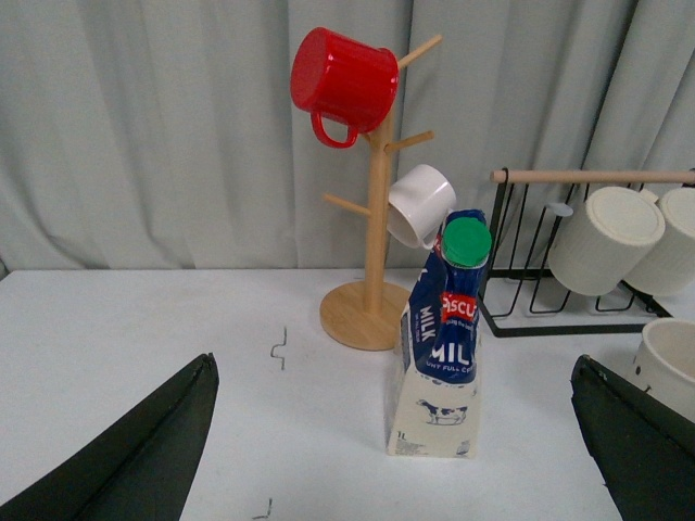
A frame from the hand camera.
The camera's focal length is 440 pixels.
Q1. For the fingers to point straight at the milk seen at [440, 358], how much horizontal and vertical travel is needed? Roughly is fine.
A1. right: 52 millimetres / down: 124 millimetres

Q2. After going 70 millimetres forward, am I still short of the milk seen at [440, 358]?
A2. yes

